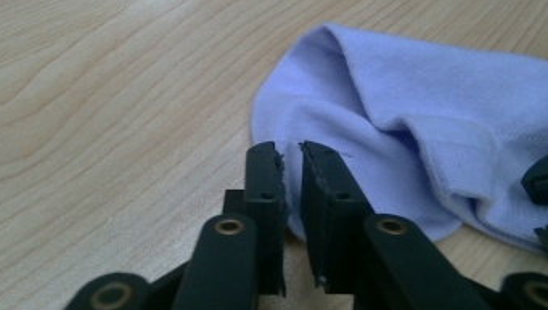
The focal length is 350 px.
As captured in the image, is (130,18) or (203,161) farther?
(130,18)

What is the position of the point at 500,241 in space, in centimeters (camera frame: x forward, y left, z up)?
(11.6, -7.3, -2.8)

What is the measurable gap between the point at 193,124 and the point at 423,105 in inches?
3.14

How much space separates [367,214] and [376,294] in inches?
0.61

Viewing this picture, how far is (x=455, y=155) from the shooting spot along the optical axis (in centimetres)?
9.6

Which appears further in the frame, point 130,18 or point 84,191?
point 130,18

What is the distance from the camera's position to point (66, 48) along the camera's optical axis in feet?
0.422

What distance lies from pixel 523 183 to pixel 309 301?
0.259 ft

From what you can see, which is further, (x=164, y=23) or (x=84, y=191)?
(x=164, y=23)

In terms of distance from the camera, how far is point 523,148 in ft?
0.411

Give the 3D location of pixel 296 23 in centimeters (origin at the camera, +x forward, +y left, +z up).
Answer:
(15.1, -0.9, 5.7)

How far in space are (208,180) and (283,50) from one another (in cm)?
6.4

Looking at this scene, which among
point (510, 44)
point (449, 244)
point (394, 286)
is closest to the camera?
point (394, 286)

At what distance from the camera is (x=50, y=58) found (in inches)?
4.95

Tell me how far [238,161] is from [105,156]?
44 mm

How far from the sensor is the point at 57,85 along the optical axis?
4.76 inches

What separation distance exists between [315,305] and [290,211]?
0.097ft

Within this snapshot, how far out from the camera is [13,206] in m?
0.100

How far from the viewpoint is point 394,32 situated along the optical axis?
6.12 inches

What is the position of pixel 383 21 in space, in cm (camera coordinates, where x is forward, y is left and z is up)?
(15.8, -4.8, 5.9)

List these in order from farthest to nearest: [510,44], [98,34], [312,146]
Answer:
[510,44] > [98,34] > [312,146]

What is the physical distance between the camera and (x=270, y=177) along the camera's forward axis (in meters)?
0.079

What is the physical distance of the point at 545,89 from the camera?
0.128m
